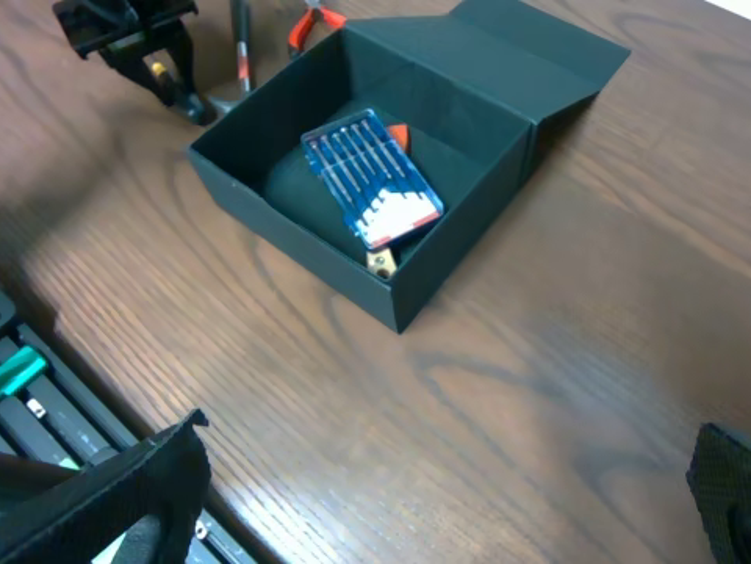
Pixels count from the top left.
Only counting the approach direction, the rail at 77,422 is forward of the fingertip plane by 19.1cm.
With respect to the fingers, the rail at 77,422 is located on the left.
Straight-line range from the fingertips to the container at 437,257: 27.9cm.
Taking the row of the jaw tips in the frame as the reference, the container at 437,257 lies above it.
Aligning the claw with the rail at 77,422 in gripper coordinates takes 24.5cm to the left and 15.4cm down.
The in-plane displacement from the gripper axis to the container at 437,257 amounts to 0.7cm to the left and 6.8cm down.
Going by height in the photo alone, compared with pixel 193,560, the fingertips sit higher.
